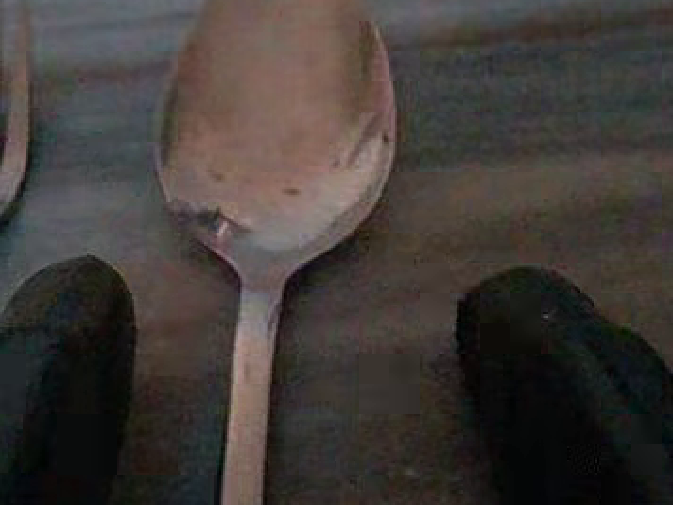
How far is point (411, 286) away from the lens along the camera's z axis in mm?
114

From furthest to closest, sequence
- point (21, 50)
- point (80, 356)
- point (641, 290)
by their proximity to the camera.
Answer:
1. point (21, 50)
2. point (641, 290)
3. point (80, 356)

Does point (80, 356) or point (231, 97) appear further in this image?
point (231, 97)

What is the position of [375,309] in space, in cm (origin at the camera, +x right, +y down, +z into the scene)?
(0.5, 0.8, 11.1)

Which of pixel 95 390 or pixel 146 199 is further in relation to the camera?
pixel 146 199

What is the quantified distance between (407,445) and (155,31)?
0.106m

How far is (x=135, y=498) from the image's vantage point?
0.294ft

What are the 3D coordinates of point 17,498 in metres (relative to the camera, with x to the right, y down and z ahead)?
(-0.026, 0.020, 0.059)

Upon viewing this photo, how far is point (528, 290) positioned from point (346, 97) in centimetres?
4.8

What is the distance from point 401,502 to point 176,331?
3.9 cm

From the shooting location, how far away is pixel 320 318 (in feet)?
0.359

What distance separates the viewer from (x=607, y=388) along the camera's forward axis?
7.6 centimetres

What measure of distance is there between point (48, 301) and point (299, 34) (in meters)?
0.066

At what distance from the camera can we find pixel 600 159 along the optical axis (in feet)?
0.435

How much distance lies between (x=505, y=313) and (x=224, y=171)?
5.2 centimetres

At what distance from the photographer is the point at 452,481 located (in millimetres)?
93

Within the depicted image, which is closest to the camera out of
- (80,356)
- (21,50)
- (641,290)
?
(80,356)

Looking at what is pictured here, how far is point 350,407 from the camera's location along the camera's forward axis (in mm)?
100

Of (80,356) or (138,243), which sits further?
(138,243)

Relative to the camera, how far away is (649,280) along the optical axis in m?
0.115

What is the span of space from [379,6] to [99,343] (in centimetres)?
10.6

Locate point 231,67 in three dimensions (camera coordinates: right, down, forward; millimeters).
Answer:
(-18, -32, 129)

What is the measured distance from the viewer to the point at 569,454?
79mm
